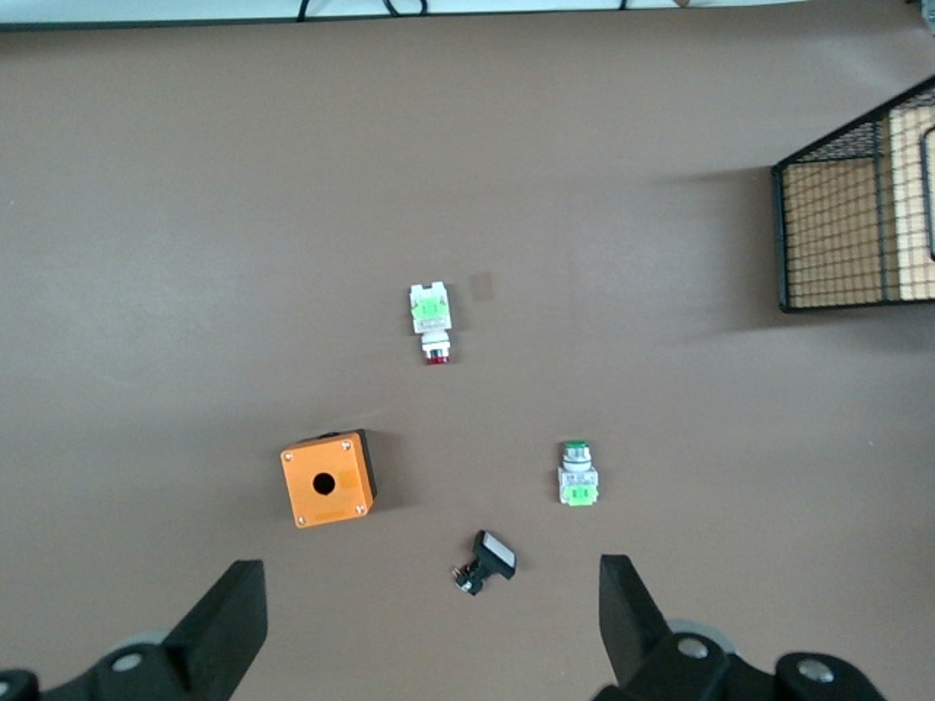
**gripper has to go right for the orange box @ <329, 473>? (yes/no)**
No

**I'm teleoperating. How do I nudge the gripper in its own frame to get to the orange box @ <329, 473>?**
Left 0.129 m, down 0.086 m, forward 0.381 m

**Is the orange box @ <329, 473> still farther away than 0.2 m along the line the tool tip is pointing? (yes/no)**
Yes

